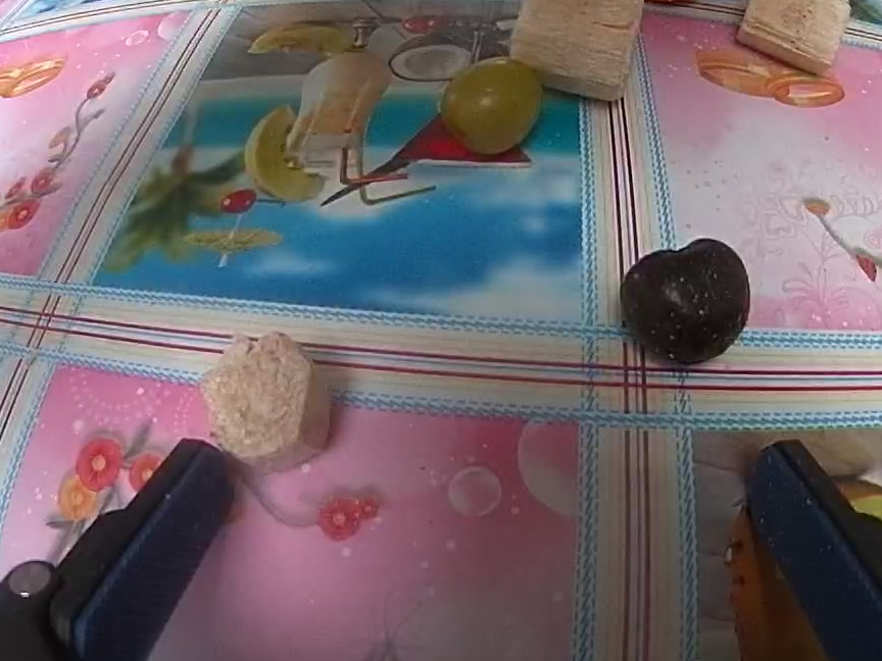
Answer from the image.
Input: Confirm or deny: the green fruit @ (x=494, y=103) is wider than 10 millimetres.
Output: Yep.
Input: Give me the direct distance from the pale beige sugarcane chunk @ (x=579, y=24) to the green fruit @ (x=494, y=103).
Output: 30 millimetres.
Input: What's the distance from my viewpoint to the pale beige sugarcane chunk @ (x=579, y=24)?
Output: 148 millimetres.
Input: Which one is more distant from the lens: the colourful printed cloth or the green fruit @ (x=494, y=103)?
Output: The colourful printed cloth.
